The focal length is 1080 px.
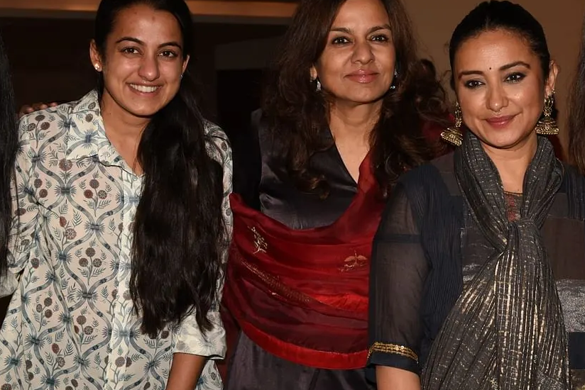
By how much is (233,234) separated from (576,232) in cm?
78

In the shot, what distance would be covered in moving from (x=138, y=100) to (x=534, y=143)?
78 centimetres

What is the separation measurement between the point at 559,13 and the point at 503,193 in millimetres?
6713

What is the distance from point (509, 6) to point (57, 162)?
37.0 inches

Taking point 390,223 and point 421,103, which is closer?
point 390,223

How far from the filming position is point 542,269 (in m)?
1.89

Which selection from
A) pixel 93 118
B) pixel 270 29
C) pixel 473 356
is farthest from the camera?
pixel 270 29

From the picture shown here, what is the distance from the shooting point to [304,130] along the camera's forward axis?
235 centimetres

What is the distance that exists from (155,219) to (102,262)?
0.13 m

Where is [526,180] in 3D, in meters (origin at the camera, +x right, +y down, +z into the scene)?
(0.43, -0.03, 1.96)

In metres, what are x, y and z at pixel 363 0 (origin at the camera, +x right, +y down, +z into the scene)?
(0.15, -0.41, 2.31)

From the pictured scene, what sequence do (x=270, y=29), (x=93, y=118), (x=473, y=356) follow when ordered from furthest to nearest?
(x=270, y=29), (x=93, y=118), (x=473, y=356)

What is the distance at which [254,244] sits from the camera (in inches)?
93.1

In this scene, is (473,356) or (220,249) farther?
(220,249)

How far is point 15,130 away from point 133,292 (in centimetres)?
40

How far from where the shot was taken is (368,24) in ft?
7.57

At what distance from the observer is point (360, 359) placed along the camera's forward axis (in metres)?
2.25

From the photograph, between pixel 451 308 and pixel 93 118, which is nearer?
pixel 451 308

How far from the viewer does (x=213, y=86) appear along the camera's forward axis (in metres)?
15.3

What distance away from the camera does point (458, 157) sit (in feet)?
6.53

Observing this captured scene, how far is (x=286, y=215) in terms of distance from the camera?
232cm

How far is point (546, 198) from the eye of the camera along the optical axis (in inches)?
76.7

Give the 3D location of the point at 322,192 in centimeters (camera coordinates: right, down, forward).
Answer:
(7, 0, 231)
